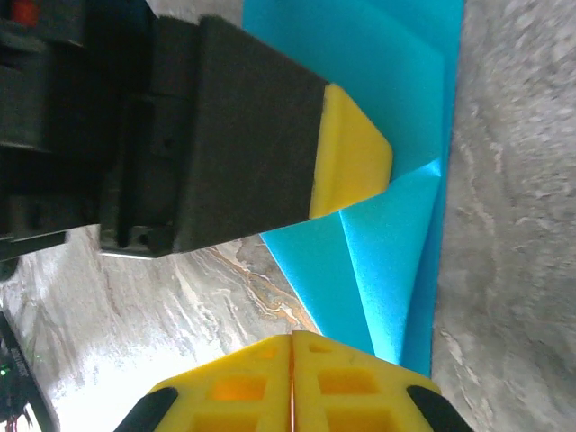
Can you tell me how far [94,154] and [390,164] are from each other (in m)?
0.085

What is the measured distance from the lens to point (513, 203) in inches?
3.88

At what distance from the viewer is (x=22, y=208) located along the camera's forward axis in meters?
0.070

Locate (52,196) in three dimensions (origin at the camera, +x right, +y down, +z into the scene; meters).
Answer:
(-0.053, -0.004, 0.078)

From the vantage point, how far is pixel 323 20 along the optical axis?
136mm

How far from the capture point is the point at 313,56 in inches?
5.48

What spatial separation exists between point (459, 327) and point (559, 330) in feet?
0.082

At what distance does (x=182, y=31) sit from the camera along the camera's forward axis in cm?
8.8

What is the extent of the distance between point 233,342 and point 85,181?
10.9 cm

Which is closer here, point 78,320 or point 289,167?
point 289,167

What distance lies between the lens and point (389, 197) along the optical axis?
120 millimetres

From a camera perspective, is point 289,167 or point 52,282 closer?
point 289,167

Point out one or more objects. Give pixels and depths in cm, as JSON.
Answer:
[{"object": "paper", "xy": [397, 251], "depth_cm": 11.9}]

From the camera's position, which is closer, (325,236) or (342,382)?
(342,382)

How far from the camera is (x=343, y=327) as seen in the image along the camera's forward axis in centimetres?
13.3

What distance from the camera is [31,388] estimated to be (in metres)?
0.357

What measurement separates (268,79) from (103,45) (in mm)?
36

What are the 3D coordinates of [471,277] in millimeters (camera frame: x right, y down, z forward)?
(55, 19, 106)
